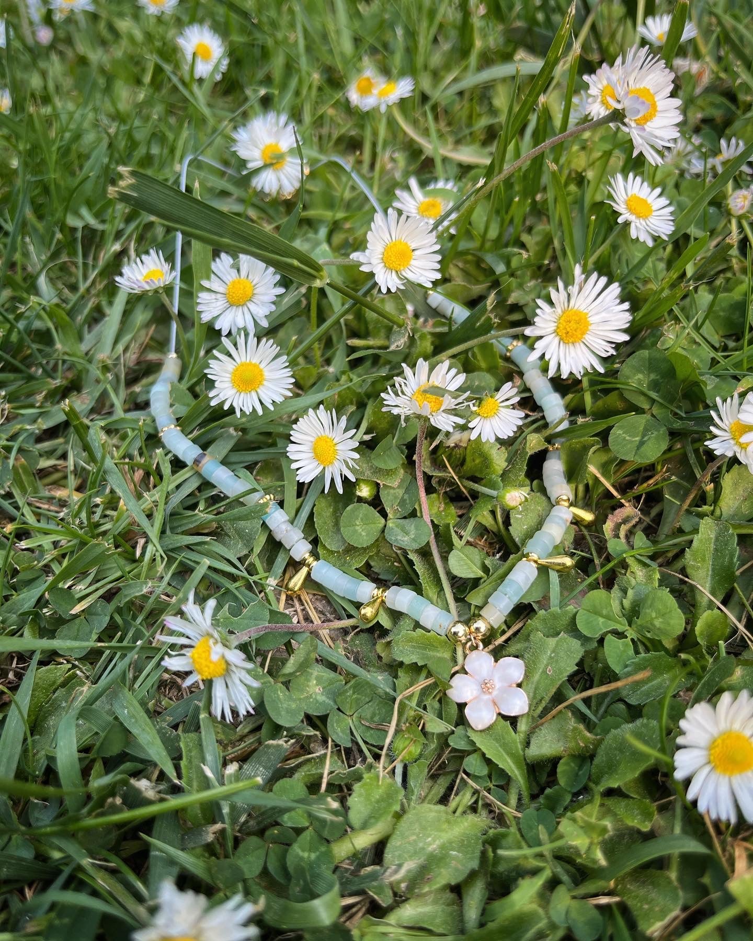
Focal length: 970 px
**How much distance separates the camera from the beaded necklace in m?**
0.177

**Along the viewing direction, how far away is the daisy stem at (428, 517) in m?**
0.181

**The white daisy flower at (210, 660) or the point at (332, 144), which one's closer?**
white daisy flower at (210, 660)

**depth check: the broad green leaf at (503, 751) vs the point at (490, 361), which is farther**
point at (490, 361)

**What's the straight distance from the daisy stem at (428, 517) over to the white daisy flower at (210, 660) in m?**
0.049

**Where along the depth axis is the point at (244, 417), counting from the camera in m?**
0.191

